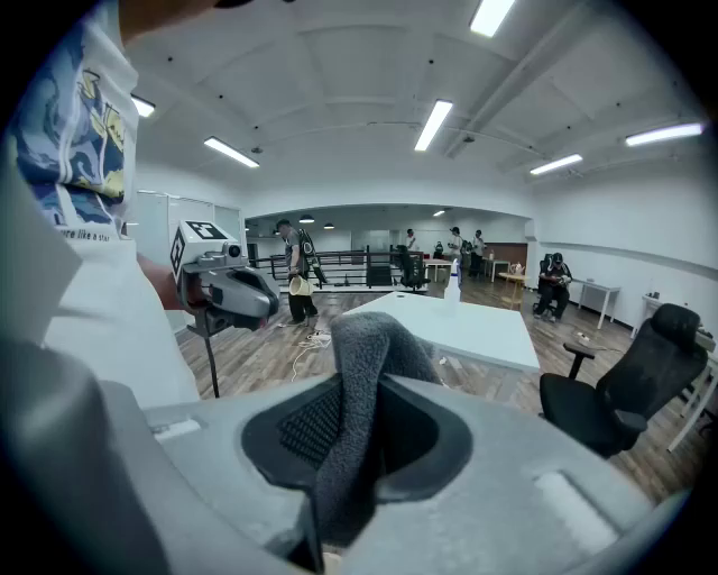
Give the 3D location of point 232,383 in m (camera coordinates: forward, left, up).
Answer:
(1.230, 1.184, -0.881)

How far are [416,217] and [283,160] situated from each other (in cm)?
424.1

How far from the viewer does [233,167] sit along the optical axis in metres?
3.243

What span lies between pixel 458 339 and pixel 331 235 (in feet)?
18.022

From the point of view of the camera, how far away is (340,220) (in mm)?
5375

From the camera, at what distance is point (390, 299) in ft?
3.862

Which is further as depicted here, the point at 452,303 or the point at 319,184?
the point at 319,184

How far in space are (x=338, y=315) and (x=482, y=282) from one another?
493.4 cm

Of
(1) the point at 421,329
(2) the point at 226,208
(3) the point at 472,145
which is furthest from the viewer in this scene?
(2) the point at 226,208

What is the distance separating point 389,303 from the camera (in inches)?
42.95

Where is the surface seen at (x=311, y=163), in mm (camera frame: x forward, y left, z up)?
(3405, 1172, 2942)

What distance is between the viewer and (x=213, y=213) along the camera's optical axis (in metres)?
2.859

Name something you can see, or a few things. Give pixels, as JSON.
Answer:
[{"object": "cloth", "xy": [365, 361]}]

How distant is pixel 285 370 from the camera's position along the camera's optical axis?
1.487 m

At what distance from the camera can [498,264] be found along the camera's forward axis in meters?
5.167

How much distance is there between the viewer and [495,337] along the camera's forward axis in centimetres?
60.0

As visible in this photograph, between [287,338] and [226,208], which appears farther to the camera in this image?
[226,208]

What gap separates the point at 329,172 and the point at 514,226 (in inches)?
222.07
